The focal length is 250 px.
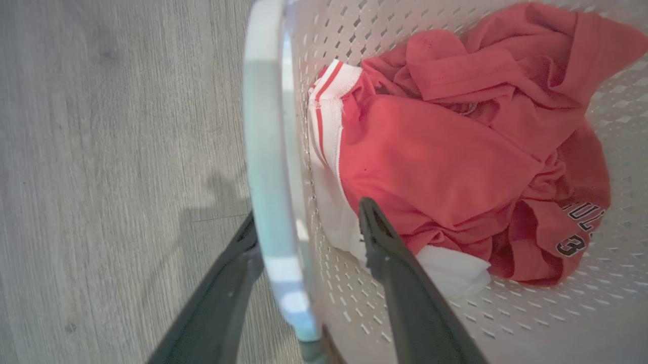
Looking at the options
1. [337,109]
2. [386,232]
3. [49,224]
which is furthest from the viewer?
[49,224]

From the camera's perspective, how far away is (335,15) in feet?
0.46

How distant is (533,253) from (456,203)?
71 millimetres

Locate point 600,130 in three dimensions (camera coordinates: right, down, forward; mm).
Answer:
(249, -39, 210)

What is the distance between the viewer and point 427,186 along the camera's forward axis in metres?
0.18

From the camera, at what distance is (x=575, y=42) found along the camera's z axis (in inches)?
6.47

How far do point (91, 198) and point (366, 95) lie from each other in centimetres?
25.7

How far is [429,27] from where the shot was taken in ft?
0.61

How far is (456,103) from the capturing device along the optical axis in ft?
0.62

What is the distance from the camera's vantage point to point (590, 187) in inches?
8.18

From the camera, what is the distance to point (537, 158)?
18.5cm

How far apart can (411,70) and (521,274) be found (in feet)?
0.56

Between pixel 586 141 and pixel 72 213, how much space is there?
1.512 feet

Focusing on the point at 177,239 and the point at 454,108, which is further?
the point at 177,239

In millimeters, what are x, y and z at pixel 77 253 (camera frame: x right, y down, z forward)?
(-221, 72, 214)

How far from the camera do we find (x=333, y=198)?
0.599ft

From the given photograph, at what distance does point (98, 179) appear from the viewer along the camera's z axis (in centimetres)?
21.7

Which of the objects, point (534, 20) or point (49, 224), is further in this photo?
point (49, 224)

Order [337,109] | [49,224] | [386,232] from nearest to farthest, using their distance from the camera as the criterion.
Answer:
[386,232] < [337,109] < [49,224]

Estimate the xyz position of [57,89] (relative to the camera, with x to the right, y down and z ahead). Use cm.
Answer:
(-24.4, -7.9, 21.6)

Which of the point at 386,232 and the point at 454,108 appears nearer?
the point at 386,232

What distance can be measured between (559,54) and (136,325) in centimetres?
41.2

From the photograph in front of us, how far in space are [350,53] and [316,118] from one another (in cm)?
5.4
